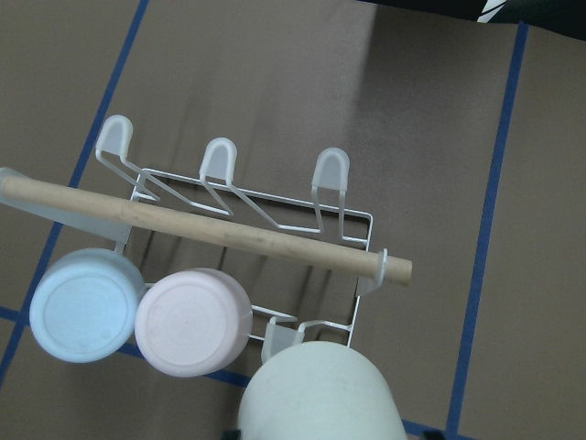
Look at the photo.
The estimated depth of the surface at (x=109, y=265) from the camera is 253mm.
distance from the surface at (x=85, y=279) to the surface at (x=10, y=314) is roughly 224mm
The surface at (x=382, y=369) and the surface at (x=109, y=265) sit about 244mm from each other.
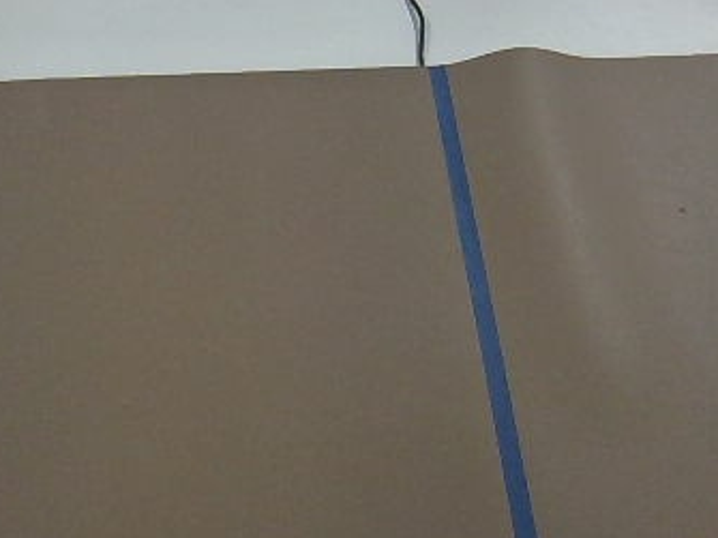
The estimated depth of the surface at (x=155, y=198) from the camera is 539mm.
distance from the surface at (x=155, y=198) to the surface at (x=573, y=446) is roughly 253mm
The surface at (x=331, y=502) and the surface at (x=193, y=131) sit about 232mm from each other.
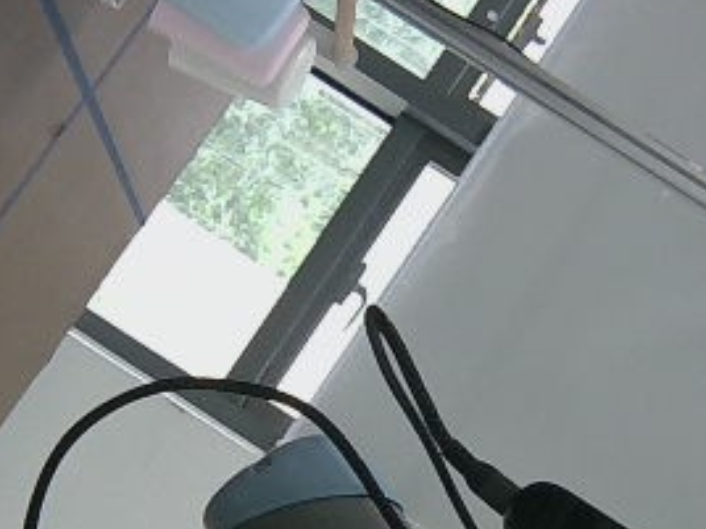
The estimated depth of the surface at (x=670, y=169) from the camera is 1422mm.
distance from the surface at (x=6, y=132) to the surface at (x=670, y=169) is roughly 807mm
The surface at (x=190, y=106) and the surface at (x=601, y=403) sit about 1651mm from each other.
